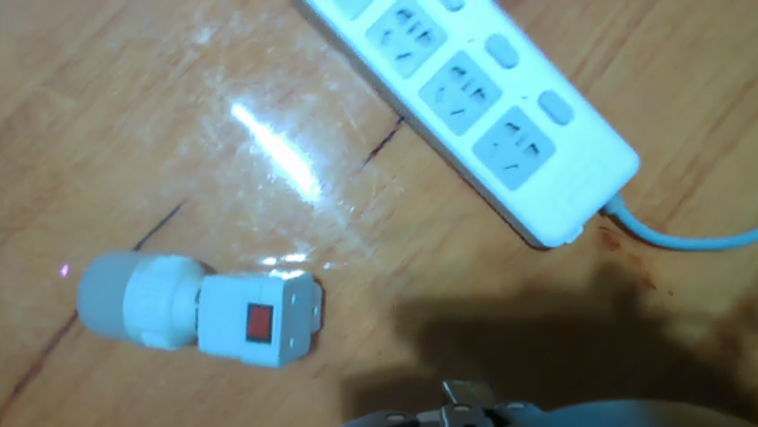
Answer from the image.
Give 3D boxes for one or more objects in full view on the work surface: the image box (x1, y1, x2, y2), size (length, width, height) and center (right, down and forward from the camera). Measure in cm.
- white plug socket adapter: [78, 251, 322, 367]; [12.4, 4.6, 7.8]; [-9.3, 4.7, 32.8] cm

